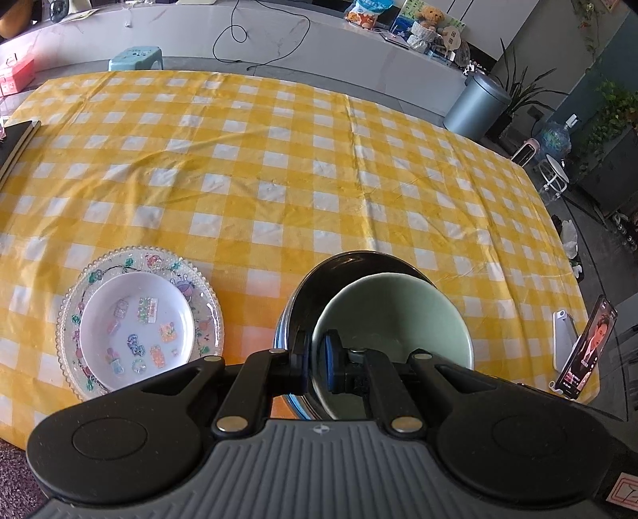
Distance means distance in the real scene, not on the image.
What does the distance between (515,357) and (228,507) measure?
395 mm

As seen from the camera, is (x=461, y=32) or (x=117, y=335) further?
(x=461, y=32)

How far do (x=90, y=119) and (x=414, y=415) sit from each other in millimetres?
492

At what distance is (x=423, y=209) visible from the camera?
0.384 metres

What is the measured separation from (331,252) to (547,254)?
0.458 m

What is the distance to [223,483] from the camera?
4.1 centimetres

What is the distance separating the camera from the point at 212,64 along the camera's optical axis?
1116 millimetres

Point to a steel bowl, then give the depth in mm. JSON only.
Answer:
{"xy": [351, 260], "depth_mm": 177}

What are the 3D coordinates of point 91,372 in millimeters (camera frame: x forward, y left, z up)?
(170, 177, -82)

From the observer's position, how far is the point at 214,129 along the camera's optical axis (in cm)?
34.4

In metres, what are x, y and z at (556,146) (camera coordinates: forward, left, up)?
(1.568, -1.777, 0.903)

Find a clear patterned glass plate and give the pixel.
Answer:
(100, 268)

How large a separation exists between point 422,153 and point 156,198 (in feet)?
1.332

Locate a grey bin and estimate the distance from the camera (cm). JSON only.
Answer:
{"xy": [477, 106], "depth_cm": 123.1}

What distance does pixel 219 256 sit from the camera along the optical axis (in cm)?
26.5

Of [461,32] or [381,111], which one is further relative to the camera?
[461,32]

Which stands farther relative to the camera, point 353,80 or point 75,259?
point 353,80

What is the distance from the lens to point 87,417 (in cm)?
4.9

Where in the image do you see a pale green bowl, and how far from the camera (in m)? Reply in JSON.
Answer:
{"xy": [395, 315], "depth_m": 0.175}

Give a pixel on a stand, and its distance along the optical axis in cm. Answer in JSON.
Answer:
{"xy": [564, 338], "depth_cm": 34.7}

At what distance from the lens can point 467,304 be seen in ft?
1.076

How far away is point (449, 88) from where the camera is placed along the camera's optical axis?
1.341 metres
